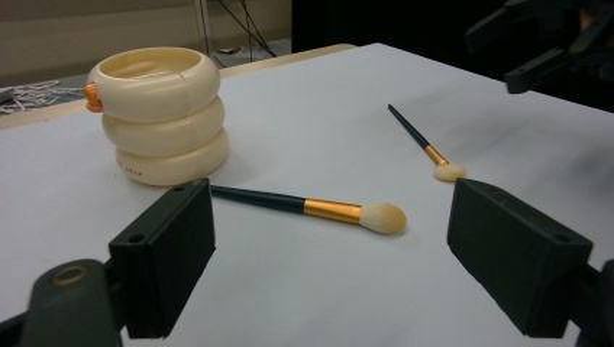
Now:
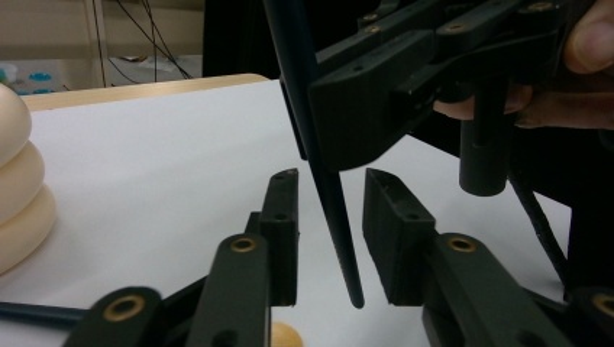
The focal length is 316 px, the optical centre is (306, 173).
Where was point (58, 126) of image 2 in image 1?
hidden
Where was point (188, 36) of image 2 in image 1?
[277, 22]
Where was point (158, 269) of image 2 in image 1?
[296, 175]
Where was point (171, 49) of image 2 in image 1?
[263, 36]
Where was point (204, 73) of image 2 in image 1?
[294, 50]
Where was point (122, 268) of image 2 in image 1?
[273, 174]
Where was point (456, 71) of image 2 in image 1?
moved
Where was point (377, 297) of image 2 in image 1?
hidden
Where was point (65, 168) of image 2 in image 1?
hidden
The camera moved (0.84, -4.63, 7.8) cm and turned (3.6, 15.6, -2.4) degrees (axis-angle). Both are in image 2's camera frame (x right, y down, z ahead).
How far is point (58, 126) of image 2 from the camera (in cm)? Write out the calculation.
In image 1: hidden, so can't triangulate
Depth ≈ 32.4 cm
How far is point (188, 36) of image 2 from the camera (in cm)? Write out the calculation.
In image 1: (277, 22)
Lens distortion: small
Corrected for the turn = (277, 22) rotated by (-3.6, -15.6, 2.4) degrees = (194, 34)
Parallax in x = 194 − 188 = 6 px, too small to triangulate
Depth ≈ 168.1 cm
